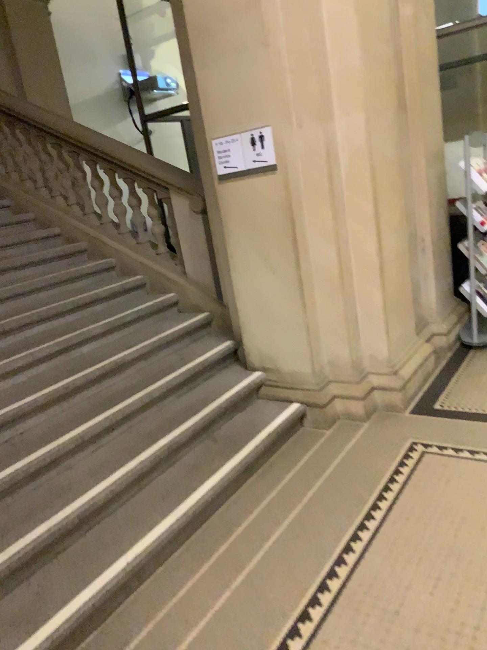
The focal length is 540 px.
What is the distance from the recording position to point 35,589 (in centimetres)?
208

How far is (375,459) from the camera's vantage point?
2881 millimetres

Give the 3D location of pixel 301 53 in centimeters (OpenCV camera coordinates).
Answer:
(33, -147, 299)

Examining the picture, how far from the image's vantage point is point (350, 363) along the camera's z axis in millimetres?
3484

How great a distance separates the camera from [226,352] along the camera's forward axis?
383 cm

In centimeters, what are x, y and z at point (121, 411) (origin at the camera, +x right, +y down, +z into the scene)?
(-69, 53, 307)

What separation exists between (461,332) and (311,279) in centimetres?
173

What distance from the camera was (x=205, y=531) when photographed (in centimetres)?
252

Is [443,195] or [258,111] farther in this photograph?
[443,195]

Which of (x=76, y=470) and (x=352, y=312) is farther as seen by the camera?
(x=352, y=312)

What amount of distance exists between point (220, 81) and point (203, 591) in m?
2.64

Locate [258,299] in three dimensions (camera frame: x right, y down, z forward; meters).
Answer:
(0.11, -0.12, 3.46)

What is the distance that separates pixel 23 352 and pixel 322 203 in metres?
2.04

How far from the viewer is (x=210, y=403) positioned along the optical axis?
10.4ft

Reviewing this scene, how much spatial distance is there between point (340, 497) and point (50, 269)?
289cm

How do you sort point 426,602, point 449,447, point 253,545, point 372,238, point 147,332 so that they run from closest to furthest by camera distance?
point 426,602, point 253,545, point 449,447, point 372,238, point 147,332

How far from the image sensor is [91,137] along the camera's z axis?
456 cm

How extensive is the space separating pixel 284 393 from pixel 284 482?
81 cm

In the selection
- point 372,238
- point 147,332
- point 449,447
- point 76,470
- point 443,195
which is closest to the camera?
point 76,470

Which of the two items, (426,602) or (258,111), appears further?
(258,111)

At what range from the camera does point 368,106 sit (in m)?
3.19

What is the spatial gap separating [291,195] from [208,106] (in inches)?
29.1

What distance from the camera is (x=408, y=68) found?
3.88 m
